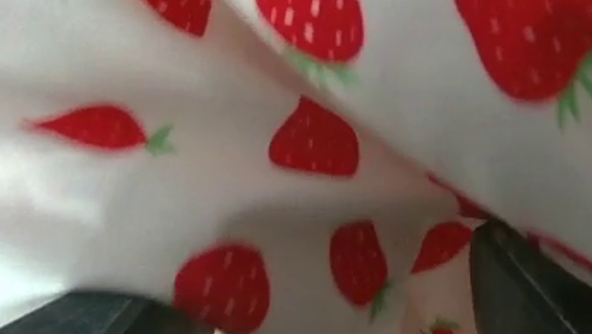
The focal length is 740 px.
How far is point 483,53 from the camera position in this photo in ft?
0.326

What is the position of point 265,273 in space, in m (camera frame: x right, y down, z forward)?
(-0.004, 0.016, 0.111)

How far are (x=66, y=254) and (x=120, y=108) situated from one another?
2.3 centimetres

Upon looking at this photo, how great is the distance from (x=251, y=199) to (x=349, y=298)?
0.93 inches

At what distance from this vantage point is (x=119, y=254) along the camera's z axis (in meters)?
0.107

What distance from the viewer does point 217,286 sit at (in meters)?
0.109

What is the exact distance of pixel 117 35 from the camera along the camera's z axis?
0.113 m

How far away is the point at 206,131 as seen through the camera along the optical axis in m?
0.113

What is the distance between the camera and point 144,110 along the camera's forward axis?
0.114 meters

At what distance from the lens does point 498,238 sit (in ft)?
0.391

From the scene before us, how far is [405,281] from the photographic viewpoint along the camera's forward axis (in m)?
0.123

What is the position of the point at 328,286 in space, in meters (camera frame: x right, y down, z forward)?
(0.005, 0.019, 0.116)

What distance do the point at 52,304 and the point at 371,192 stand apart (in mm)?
47

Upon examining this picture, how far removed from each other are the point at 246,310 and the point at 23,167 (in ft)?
0.126

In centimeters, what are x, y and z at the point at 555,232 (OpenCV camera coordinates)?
(3.6, 0.9, 10.1)

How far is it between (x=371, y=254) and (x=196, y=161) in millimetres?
31

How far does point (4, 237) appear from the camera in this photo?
110mm
